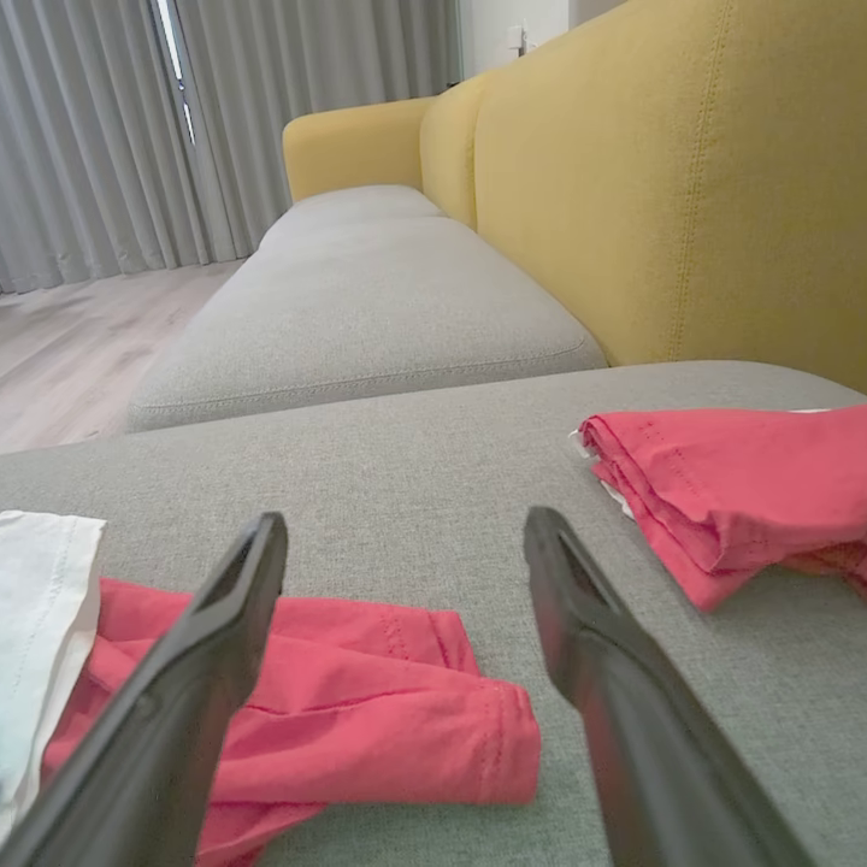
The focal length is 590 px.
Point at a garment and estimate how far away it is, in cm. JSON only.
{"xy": [863, 491], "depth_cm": 20.3}
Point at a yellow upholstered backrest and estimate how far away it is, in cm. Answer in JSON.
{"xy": [736, 142], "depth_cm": 49.2}
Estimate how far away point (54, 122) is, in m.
3.143
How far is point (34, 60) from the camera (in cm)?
300.3
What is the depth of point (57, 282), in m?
3.554
